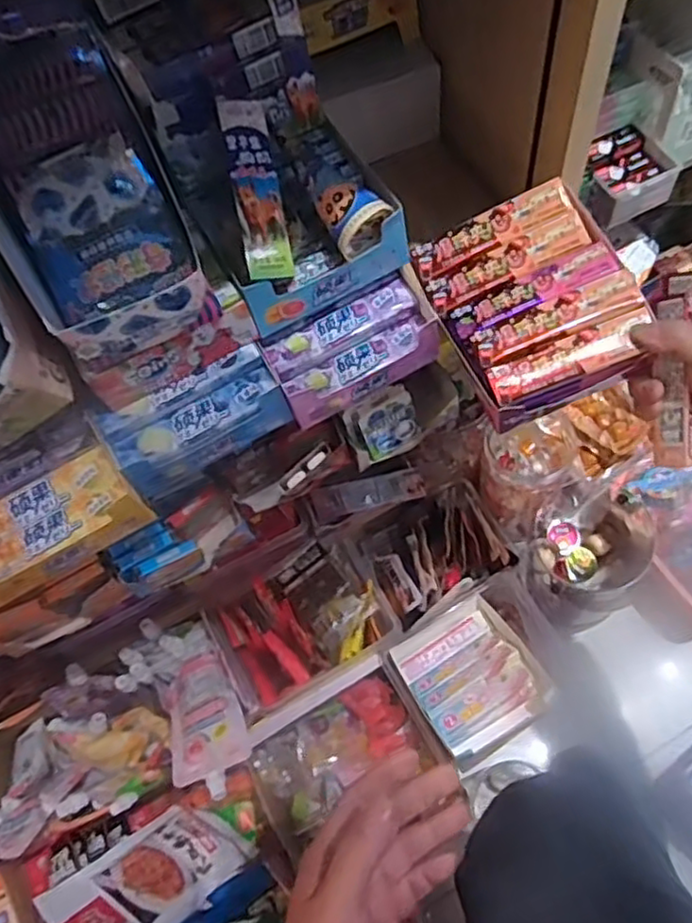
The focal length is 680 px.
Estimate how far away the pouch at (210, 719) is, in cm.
77.7
